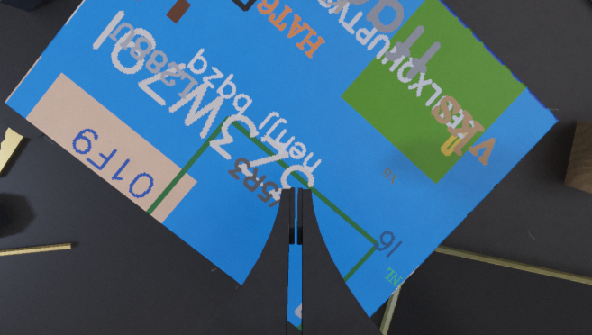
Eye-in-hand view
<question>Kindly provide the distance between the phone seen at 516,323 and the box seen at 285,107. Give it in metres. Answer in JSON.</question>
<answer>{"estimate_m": 0.187}</answer>
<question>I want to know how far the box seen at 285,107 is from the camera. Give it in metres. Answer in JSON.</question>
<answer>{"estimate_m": 0.149}</answer>
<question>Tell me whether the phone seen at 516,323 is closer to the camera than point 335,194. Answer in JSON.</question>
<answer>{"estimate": false}</answer>
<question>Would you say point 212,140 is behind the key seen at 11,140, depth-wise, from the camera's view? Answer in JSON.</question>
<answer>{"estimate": false}</answer>
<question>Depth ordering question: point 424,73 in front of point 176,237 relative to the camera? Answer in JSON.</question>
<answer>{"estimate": true}</answer>
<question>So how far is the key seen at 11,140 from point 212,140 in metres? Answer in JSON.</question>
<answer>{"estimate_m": 0.123}</answer>
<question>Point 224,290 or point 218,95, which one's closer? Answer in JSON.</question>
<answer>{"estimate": "point 218,95"}</answer>
